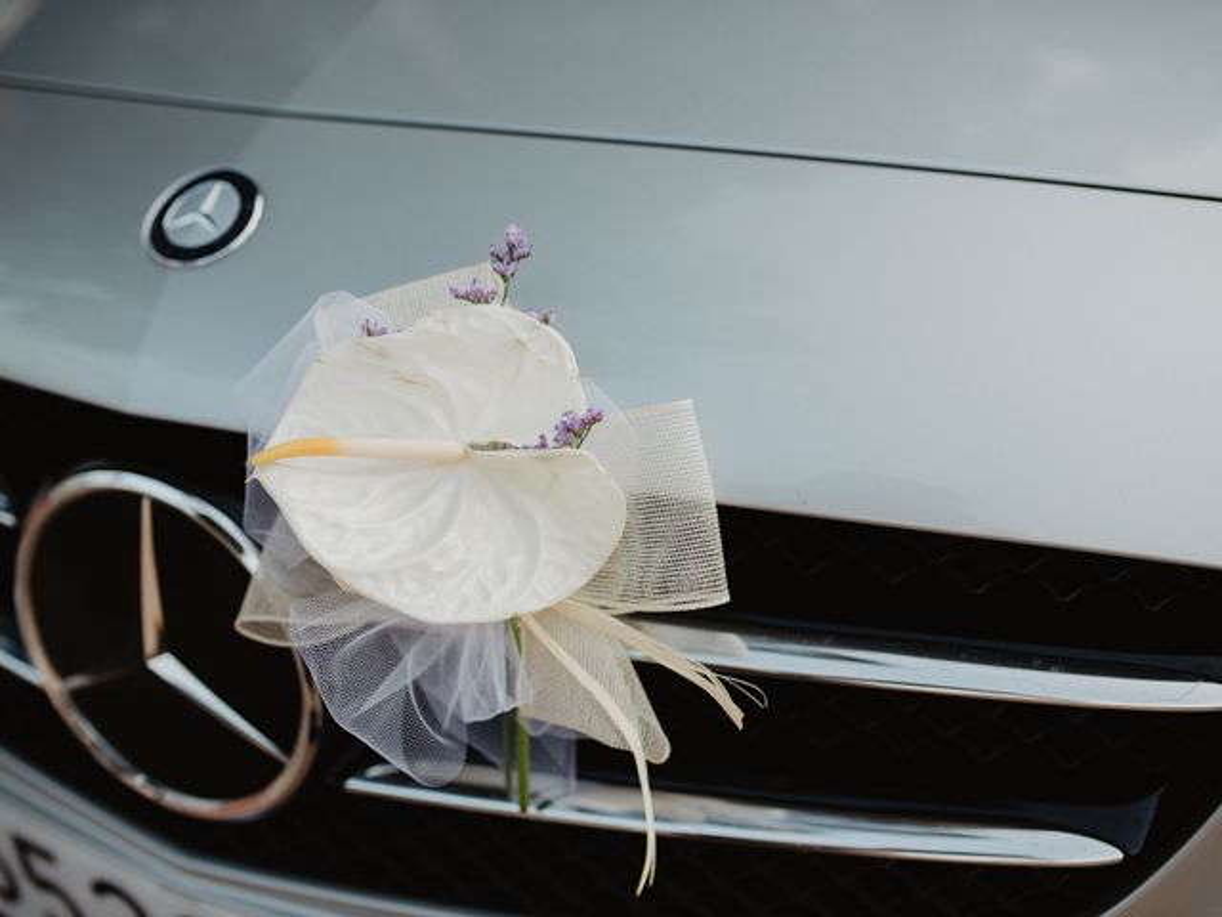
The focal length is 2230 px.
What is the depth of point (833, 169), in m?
1.114
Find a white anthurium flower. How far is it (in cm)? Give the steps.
Pixel: (443, 470)
Opposite edges: (287, 409), (619, 535)
Size in pixels = sqrt((619 - 287)^2 + (535 - 409)^2) = 355 px
True size: about 15.3 cm
Depth = focal length * true size / size in pixels = 2230 * 15.3 / 355 = 96.1 cm
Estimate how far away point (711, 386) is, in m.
1.043
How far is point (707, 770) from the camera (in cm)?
111.3
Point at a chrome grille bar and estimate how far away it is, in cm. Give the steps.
Pixel: (751, 822)
Opposite edges: (344, 788), (1123, 856)
Size in pixels = sqrt((1123 - 344)^2 + (856 - 788)^2) = 782 px
True size: about 38.2 cm
Depth = focal length * true size / size in pixels = 2230 * 38.2 / 782 = 108.9 cm
